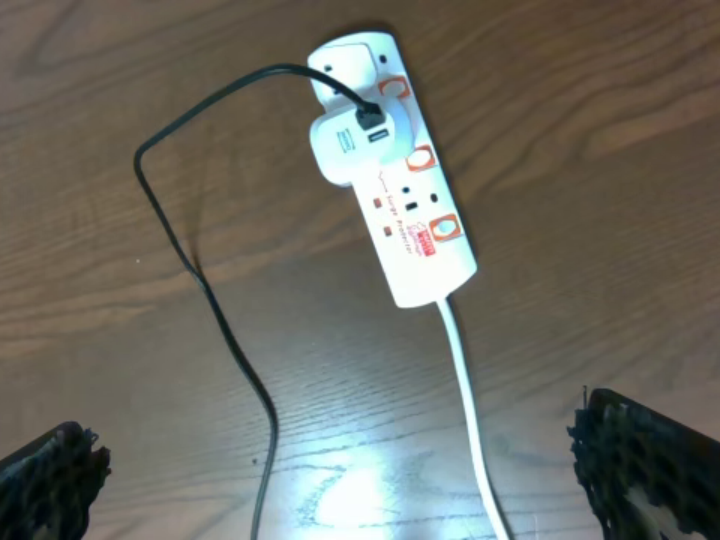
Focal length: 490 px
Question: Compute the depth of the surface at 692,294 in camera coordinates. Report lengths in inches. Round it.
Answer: 15

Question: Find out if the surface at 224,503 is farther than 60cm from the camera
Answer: No.

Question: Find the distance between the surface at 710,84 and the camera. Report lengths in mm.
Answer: 363

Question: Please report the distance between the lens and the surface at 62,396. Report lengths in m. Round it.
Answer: 0.43

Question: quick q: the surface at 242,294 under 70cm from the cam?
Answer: Yes.

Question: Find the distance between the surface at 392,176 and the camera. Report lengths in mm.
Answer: 359

